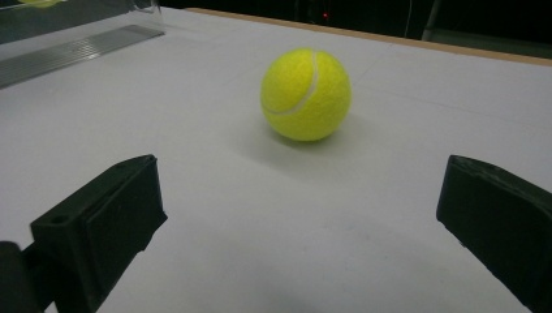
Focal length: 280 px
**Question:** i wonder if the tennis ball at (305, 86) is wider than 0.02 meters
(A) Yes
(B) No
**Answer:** A

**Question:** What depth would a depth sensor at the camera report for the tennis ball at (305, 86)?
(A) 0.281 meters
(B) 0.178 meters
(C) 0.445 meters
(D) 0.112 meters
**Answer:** B

